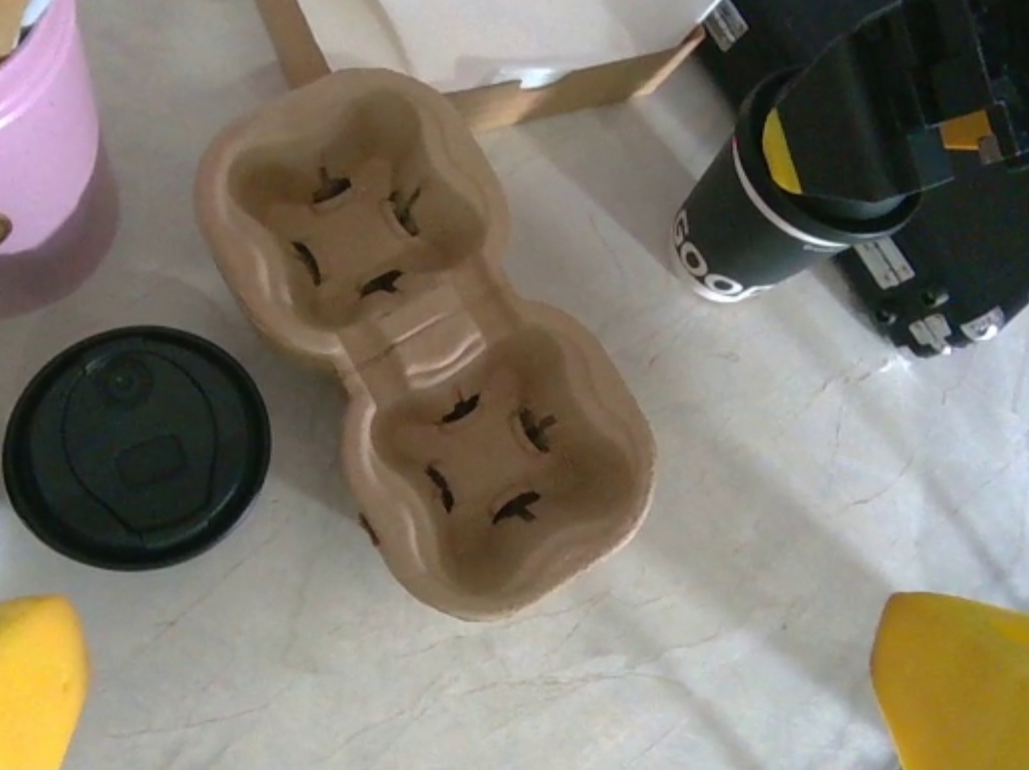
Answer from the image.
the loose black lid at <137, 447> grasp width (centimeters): 8.8
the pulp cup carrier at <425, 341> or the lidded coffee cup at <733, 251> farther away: lidded coffee cup
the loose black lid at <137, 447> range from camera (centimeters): 26.9
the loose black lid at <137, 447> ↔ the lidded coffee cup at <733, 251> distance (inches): 11.2
